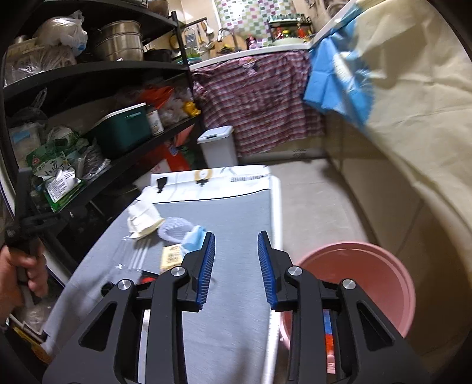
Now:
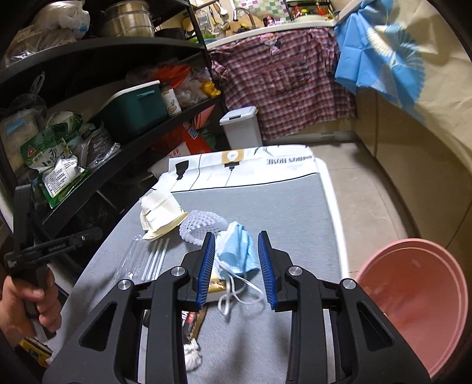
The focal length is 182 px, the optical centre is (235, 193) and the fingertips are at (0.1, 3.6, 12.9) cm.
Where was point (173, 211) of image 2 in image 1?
[153, 218]
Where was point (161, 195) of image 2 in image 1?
[144, 205]
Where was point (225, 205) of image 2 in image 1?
[195, 214]
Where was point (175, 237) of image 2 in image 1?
[155, 237]
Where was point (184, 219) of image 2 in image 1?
[162, 223]
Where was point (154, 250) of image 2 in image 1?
[138, 248]
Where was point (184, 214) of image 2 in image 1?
[161, 220]
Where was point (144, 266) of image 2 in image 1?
[130, 260]
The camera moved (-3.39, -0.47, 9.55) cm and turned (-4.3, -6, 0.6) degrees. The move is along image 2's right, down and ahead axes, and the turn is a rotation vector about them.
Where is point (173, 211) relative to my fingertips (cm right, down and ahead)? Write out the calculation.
Same point in image 1: (153, 218)
Lens distortion: small
Corrected for the turn = (153, 218) rotated by (4.3, 6, -0.6) degrees = (176, 204)
Shift in y = 204 - 211 = -7 px, too small to triangulate
Depth ≈ 35.1 cm
Right of the camera ≈ -12.7 cm
Down from the camera ≈ 3.7 cm
From the fingertips = (right, down, depth) - fingertips = (-12.7, 3.7, 35.1) - (0.1, 3.6, 12.9) = (-12.8, 0.1, 22.2) cm
Is that point where the fingertips would close? no
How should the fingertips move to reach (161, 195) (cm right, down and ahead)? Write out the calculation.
Same point in image 1: (144, 205)
Lens distortion: small
Corrected for the turn = (144, 205) rotated by (4.3, 6, -0.6) degrees = (167, 192)
Shift in x = 167 - 161 = 6 px, too small to triangulate
Depth ≈ 34.9 cm
Right of the camera ≈ -15.2 cm
Down from the camera ≈ 0.3 cm
From the fingertips = (right, down, depth) - fingertips = (-15.2, 0.3, 34.9) - (0.1, 3.6, 12.9) = (-15.3, -3.3, 22.0) cm
Is that point where the fingertips would close? no
